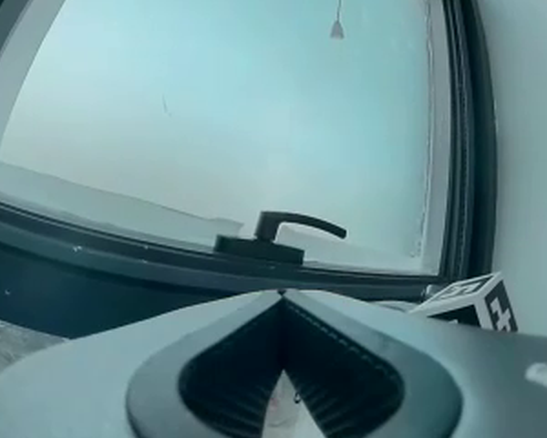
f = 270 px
What's the range from the camera to the spot at (x=371, y=258) in meters?
Answer:
0.481 m
Which one's further back, the spot at (x=110, y=117) or the spot at (x=460, y=334)?
Answer:
the spot at (x=110, y=117)
Am I right that the spot at (x=524, y=181) is closer to the camera than the spot at (x=223, y=121), or not?
Answer:
no
Work out how far the spot at (x=418, y=44) is from the camera's viewpoint. I need it in meters.
Answer:
0.533 m
distance camera the spot at (x=341, y=283)
I need it in meters.
Answer:
0.369 m
